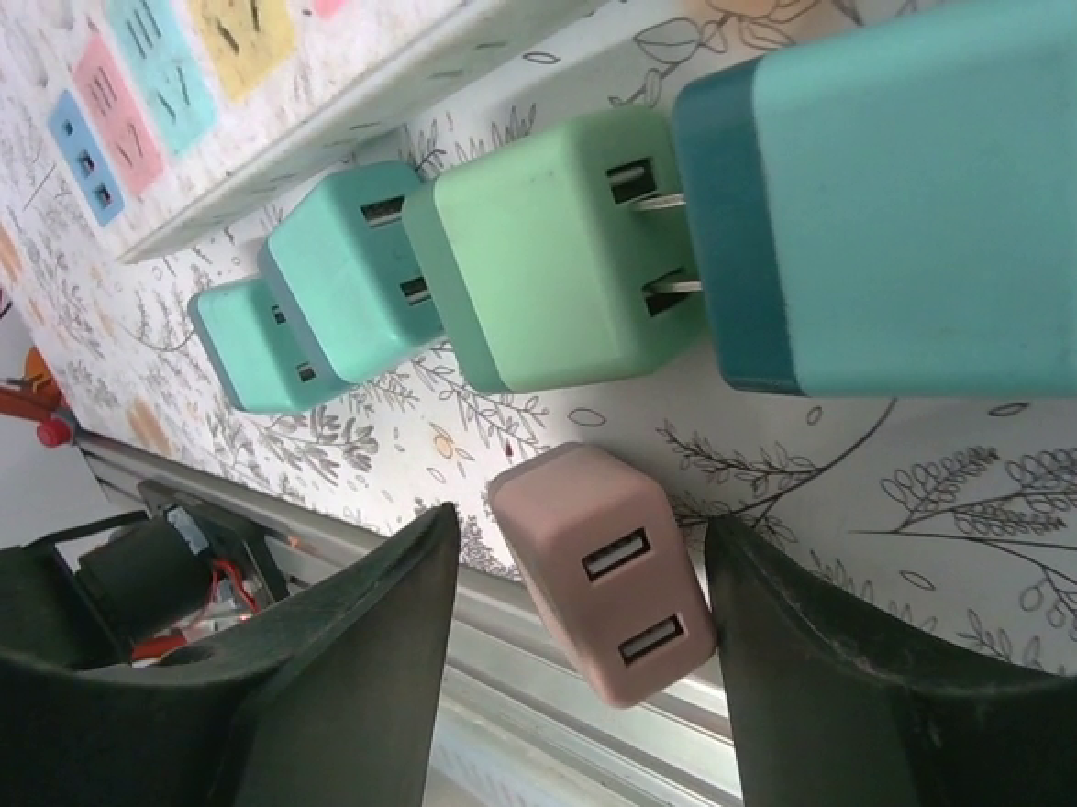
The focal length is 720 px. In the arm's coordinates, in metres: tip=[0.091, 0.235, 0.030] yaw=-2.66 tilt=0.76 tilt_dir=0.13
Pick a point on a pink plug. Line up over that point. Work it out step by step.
Pink plug: pixel (615, 578)
Spot straight below the gripper: (582, 530)
Offset right in the picture ≈ 0.018 m
Offset up in the picture ≈ 0.007 m (measured in the arm's xy plane; from this camera angle, the point appears below the landing spot)
Picture right, in the arm's axes = (cos(yaw), sin(yaw)) = (cos(-2.66), sin(-2.66)) = (-0.886, -0.463)
Picture up, in the arm's axes = (-sin(yaw), cos(yaw)) = (0.463, -0.886)
Move = offset right · picture right + offset up · picture up = 0.018 · (-0.886, -0.463) + 0.007 · (0.463, -0.886) = (-0.013, -0.015) m
New position = tip + move = (0.091, 0.235) + (-0.013, -0.015) = (0.078, 0.220) m
Length of the move = √((-0.013)² + (-0.015)²) = 0.01985 m
Already lined up (within 0.02 m)? 0.01985 < 0.02, so yes
